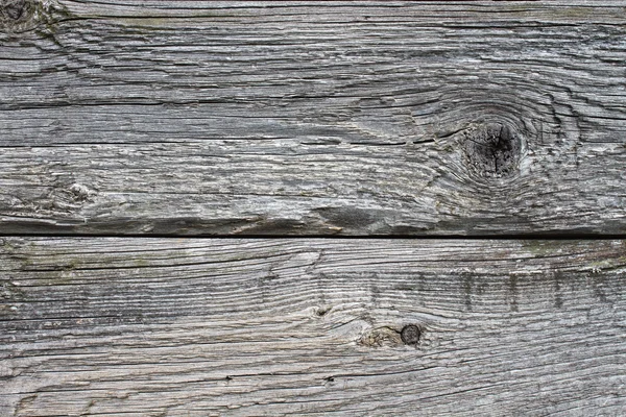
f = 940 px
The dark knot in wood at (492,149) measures 38mm across.
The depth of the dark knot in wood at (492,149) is 581mm.
